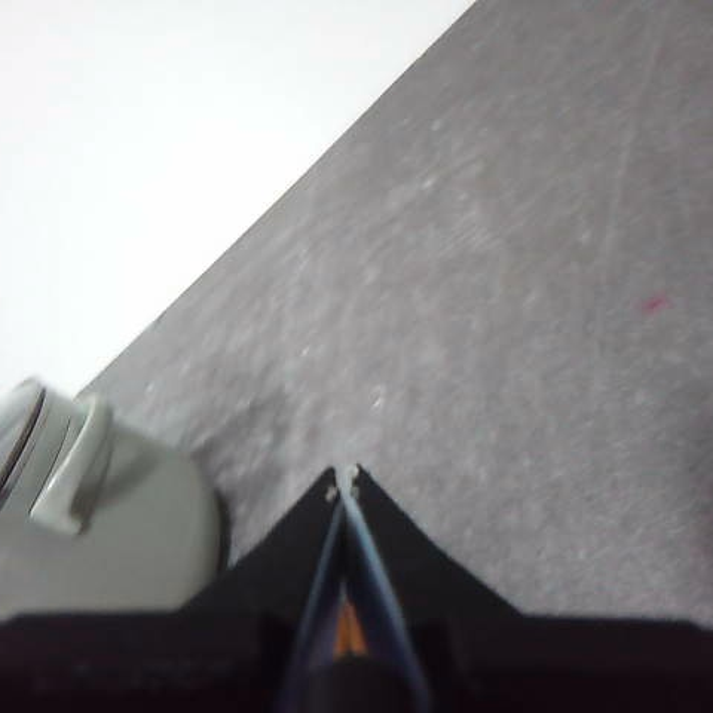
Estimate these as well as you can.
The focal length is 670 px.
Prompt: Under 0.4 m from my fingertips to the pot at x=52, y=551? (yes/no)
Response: yes

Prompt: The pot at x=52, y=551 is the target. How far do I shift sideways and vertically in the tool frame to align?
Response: 0.135 m to the left, 0.126 m down

